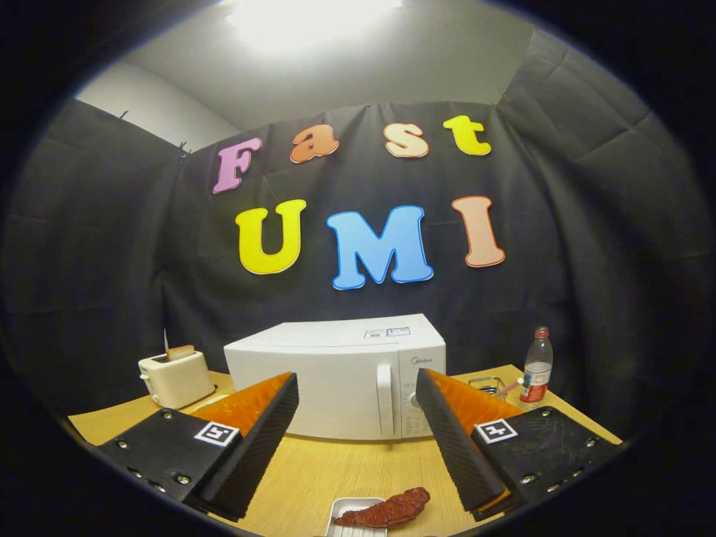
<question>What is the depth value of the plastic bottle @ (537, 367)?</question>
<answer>33.2 centimetres</answer>
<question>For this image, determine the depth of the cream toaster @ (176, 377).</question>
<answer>45.7 centimetres</answer>
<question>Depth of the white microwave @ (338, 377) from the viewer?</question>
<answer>34.3 centimetres</answer>
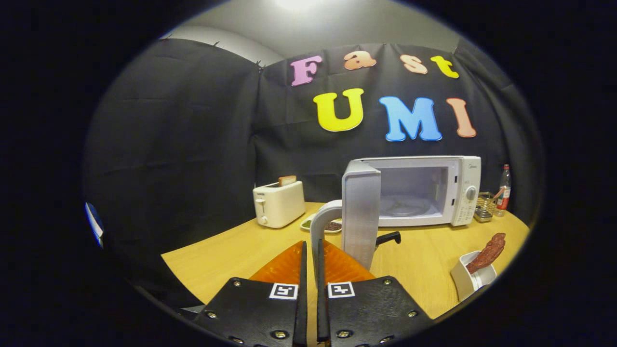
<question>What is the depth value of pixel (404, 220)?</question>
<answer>40.1 centimetres</answer>
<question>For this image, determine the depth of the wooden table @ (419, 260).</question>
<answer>24.5 centimetres</answer>
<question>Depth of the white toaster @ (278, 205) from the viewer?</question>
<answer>52.6 centimetres</answer>
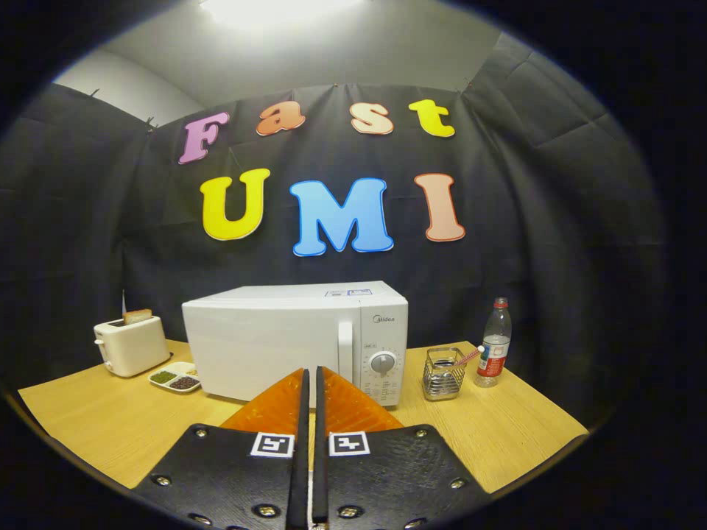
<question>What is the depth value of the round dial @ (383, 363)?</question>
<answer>34.3 centimetres</answer>
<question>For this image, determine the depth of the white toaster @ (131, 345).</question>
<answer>38.8 centimetres</answer>
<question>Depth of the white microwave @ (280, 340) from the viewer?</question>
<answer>34.3 centimetres</answer>
